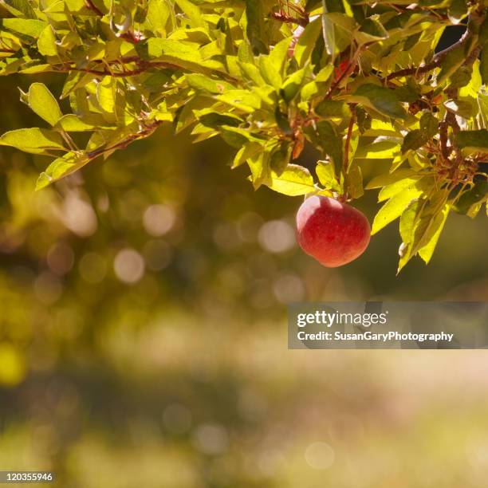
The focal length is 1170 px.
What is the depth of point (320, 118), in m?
0.957
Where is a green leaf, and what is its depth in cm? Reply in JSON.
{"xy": [423, 226], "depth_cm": 108.4}
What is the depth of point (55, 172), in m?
1.109
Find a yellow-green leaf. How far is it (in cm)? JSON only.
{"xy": [293, 181], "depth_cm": 118.5}
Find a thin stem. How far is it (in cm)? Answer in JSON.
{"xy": [348, 142], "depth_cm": 108.6}
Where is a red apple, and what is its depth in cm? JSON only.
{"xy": [332, 230], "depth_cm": 122.0}
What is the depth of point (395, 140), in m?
1.147
